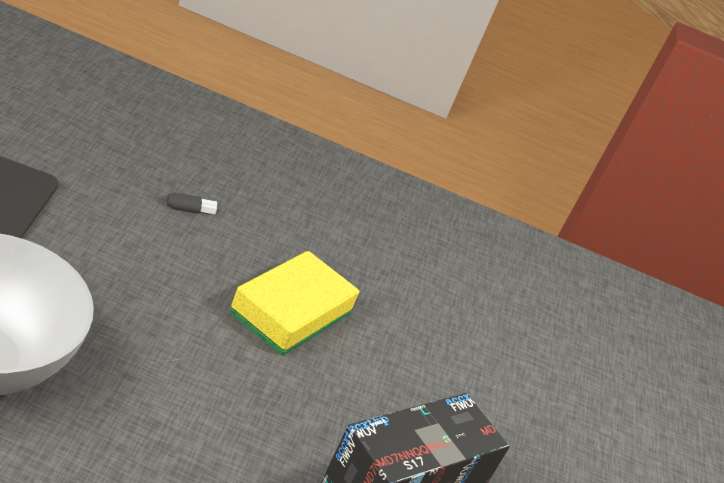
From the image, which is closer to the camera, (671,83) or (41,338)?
(41,338)

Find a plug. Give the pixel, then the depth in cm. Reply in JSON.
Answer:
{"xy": [191, 203], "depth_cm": 103.4}

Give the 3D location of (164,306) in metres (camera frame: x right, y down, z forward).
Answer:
(-0.167, 0.054, 0.928)

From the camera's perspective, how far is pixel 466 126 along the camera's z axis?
316.1 centimetres

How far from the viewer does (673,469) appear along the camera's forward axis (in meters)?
0.982

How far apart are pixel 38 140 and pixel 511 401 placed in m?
0.506

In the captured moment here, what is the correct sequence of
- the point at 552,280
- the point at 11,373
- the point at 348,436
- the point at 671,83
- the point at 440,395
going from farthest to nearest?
the point at 671,83 → the point at 552,280 → the point at 440,395 → the point at 348,436 → the point at 11,373

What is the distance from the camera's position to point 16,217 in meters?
0.941

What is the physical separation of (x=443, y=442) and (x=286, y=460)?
122mm

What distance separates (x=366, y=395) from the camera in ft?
3.037

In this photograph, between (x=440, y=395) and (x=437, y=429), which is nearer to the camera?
(x=437, y=429)

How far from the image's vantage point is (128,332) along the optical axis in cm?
89.0

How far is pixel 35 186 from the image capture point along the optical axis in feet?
3.221

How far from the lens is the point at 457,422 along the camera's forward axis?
834 millimetres

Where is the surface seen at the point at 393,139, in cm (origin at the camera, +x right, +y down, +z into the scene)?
(8.4, -27.5, 296.3)

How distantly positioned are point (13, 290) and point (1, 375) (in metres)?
0.130

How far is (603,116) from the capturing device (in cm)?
352.8

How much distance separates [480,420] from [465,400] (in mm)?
21
